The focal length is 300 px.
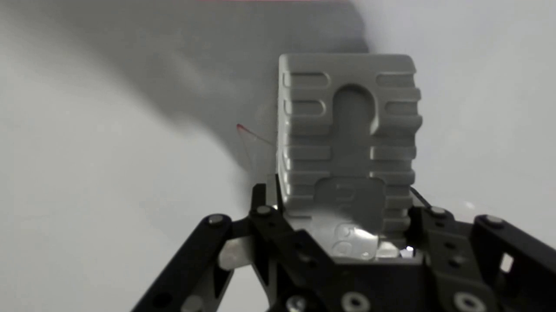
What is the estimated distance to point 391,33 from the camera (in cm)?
15.0

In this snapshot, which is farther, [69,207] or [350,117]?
[69,207]

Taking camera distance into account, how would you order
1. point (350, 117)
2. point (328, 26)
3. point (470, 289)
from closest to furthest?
point (470, 289) < point (350, 117) < point (328, 26)

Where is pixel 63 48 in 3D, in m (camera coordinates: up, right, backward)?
(0.052, -0.102, -0.145)

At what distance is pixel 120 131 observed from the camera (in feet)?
0.515

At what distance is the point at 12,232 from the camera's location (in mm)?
172

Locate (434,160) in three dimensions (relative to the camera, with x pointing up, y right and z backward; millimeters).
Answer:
(-3, 92, -171)

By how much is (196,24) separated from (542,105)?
0.619 ft

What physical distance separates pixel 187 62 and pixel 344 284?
125 millimetres

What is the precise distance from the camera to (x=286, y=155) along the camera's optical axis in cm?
12.2

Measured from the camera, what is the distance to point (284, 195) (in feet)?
0.423

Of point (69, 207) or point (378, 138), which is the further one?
point (69, 207)

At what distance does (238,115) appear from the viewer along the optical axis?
15.9cm

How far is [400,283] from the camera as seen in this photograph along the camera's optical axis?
0.286 feet

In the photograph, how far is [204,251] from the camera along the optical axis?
0.099 metres

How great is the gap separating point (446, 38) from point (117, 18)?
6.43 inches

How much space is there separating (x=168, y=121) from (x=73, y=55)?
5.4 centimetres

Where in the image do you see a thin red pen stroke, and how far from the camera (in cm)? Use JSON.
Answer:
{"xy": [256, 136], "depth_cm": 16.3}
